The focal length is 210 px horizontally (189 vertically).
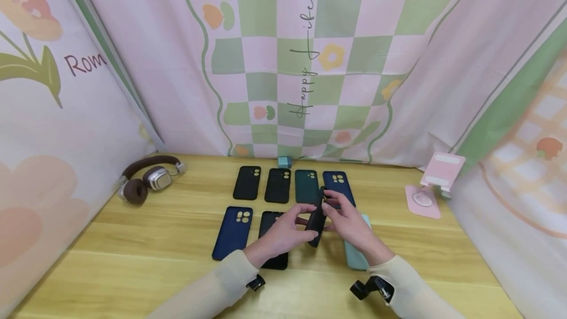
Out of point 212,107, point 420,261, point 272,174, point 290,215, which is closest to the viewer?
point 290,215

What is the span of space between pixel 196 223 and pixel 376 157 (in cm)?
60.6

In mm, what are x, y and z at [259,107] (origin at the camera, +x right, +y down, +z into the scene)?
(-41, -170, 624)

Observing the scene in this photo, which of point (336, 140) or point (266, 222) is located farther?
point (336, 140)

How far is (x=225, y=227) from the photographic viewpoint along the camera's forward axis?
22.16 inches

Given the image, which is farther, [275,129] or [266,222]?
[275,129]

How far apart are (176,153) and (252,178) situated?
33.6cm

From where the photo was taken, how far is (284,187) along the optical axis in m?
0.680

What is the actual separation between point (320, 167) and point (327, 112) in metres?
0.231

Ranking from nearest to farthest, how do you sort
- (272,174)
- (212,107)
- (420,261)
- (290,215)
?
1. (290,215)
2. (420,261)
3. (212,107)
4. (272,174)

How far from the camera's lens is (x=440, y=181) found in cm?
57.9

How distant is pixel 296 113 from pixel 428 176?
16.40 inches

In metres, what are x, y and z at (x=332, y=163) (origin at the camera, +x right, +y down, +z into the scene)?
(0.216, 0.014, 0.768)

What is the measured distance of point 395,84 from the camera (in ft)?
1.709

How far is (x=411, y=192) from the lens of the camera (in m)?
0.658

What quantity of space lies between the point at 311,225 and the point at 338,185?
269 millimetres

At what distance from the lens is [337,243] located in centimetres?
53.4

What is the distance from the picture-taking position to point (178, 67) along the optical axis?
541 millimetres

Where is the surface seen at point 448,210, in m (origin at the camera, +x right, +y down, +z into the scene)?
(0.505, 0.165, 0.609)

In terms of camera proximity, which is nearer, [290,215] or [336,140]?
[290,215]

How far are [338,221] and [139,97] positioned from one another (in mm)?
672

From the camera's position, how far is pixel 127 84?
612mm

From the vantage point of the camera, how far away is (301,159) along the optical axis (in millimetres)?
783
